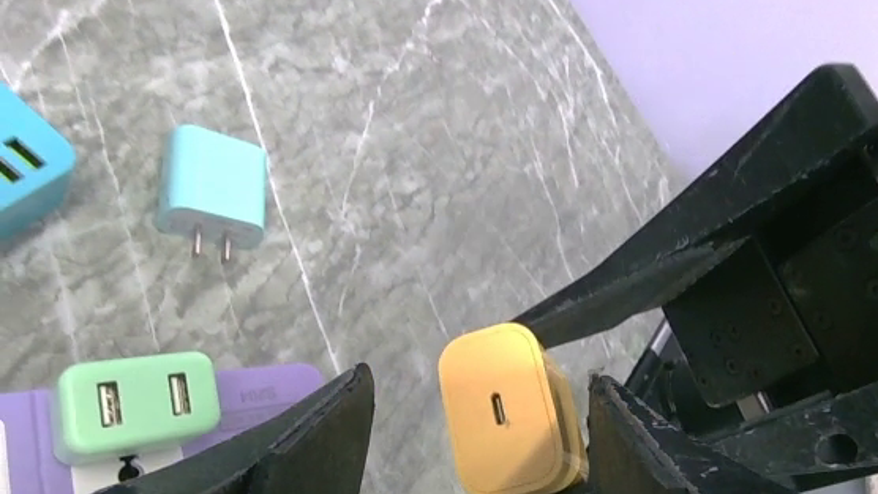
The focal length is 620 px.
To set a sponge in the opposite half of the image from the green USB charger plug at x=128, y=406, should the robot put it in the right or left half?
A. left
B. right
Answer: B.
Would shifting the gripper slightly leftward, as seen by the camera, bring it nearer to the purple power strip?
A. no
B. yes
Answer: B.
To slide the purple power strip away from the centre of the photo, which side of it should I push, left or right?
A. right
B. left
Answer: A.
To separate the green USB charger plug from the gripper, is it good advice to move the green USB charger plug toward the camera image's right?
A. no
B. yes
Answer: A.
